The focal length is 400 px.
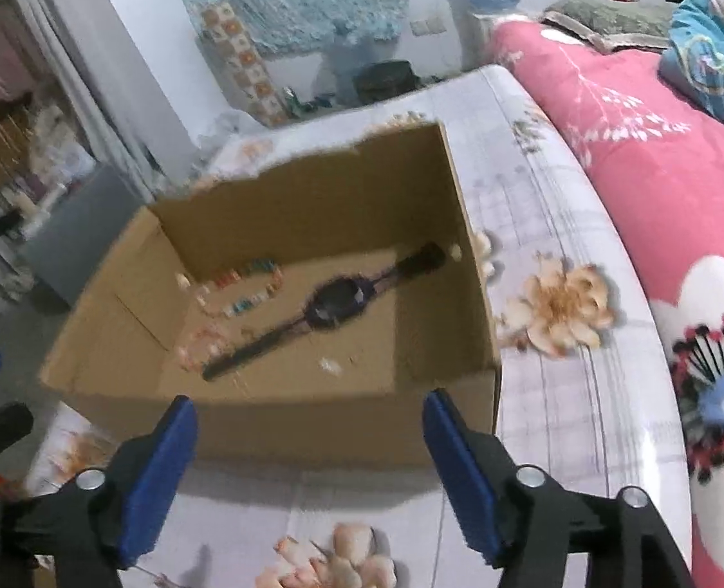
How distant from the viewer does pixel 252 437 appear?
0.676 ft

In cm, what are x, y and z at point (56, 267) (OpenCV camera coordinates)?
(-124.7, -11.6, 127.2)

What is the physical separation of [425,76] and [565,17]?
1.518m

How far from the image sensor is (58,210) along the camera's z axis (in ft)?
3.988

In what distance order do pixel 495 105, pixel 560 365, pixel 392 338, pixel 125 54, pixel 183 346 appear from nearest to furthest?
1. pixel 560 365
2. pixel 392 338
3. pixel 183 346
4. pixel 495 105
5. pixel 125 54

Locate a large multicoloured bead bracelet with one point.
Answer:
(240, 288)

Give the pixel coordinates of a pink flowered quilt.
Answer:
(698, 237)

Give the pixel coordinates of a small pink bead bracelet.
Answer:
(195, 346)

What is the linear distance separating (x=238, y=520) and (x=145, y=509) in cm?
20.7

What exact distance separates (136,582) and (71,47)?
6.768 feet

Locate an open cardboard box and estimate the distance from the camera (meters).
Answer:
(285, 430), 0.188 meters

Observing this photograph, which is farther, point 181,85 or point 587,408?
point 181,85

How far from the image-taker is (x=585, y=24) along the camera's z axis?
525mm

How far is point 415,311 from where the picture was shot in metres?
0.314

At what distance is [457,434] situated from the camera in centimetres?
8.9

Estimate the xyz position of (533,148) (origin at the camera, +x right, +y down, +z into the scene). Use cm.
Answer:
(19.5, -15.9, 39.1)

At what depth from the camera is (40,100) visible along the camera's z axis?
4.826ft

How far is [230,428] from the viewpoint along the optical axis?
0.197m

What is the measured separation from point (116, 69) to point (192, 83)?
44.2cm

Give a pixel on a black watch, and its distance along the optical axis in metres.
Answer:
[331, 307], 0.324 metres

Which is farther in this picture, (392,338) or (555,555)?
(392,338)

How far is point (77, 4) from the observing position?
3.483 ft
